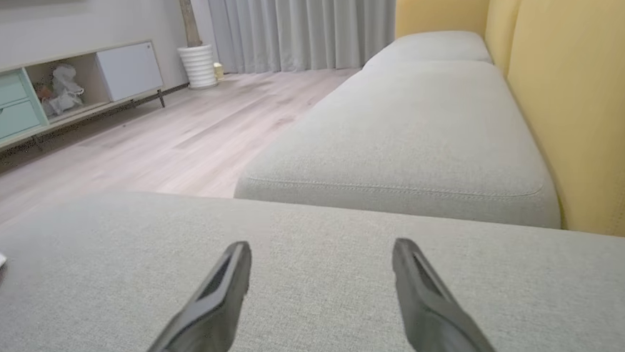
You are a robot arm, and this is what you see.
Question: Let me know the depth of the spot at pixel (21,113). Use centimetres. A rough figure will do. Format: JSON
Answer: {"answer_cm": 196}

Question: Which has more distance from the camera: the spot at pixel (38,44) or the spot at pixel (352,309)? Format: JSON
Answer: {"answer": "spot at pixel (38,44)"}

Question: Quick one: how much further out is the spot at pixel (49,71) than the spot at pixel (549,3) in centimetres? A rough figure will do. Format: JSON
Answer: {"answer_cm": 155}

